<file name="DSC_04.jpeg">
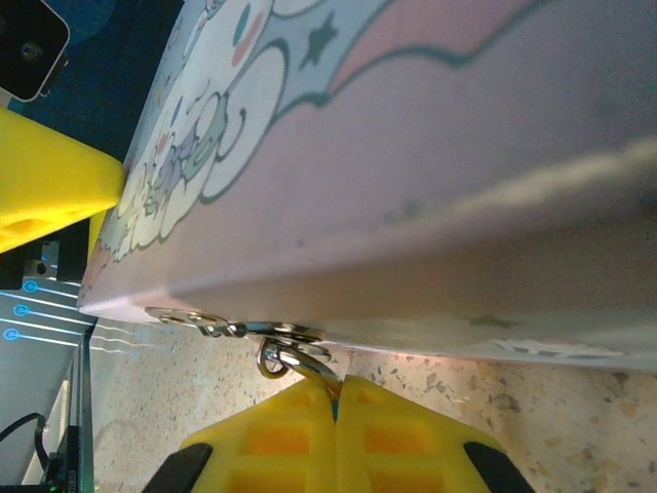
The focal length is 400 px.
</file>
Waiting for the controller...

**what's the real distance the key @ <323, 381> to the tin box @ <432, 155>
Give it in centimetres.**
7.4

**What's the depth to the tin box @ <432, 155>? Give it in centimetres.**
1.9

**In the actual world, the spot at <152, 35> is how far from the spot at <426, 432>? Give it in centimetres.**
67.6

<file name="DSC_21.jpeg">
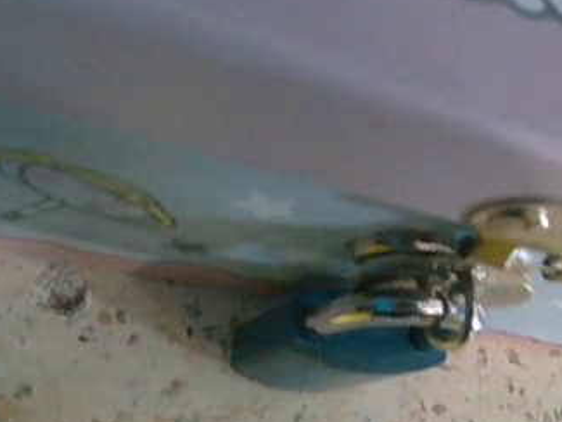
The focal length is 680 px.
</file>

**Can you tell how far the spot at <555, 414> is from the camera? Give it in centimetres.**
13.0

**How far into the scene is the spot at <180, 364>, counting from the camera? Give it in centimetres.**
10.6

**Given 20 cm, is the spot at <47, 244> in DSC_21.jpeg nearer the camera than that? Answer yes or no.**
yes

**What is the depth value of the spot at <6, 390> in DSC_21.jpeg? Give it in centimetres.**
9.6

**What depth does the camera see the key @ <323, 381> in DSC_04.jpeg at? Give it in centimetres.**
8.5

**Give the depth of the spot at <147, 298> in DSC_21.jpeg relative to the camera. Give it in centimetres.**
10.7

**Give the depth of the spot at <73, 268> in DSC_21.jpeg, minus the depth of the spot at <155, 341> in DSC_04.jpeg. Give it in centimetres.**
-20.1

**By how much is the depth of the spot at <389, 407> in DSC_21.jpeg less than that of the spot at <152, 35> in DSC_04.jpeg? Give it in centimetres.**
46.3

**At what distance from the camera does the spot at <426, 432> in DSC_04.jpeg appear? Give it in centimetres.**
6.8

